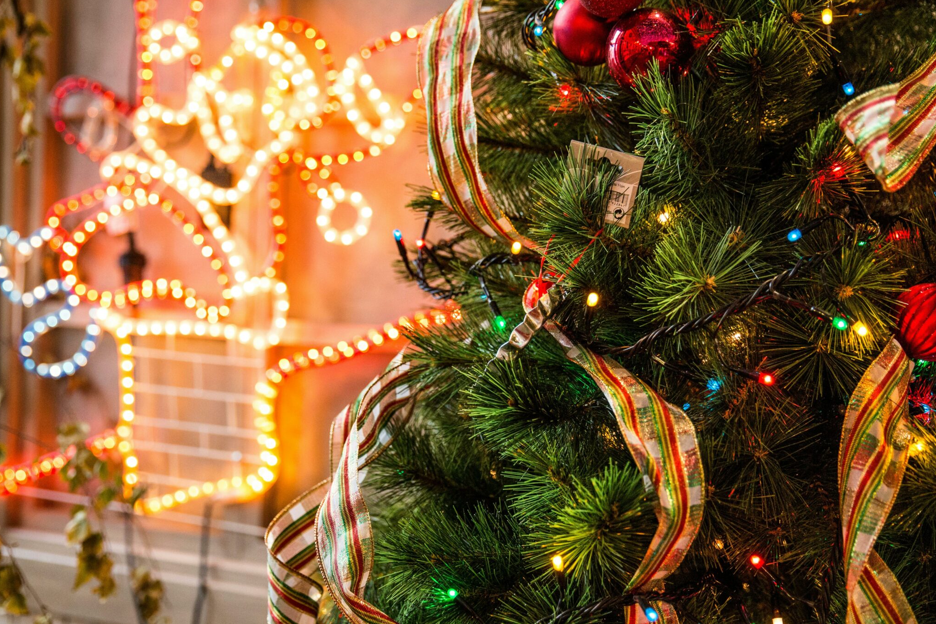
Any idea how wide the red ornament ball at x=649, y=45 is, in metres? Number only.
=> 0.060
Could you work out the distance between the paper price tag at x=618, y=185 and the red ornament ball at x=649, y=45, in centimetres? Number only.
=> 10.3
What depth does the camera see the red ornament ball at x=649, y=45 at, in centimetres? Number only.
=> 73.6
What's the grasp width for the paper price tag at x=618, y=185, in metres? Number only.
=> 0.041
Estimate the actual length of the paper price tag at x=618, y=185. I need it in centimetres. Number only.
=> 6.6
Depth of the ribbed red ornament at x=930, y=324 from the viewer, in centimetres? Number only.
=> 67.1
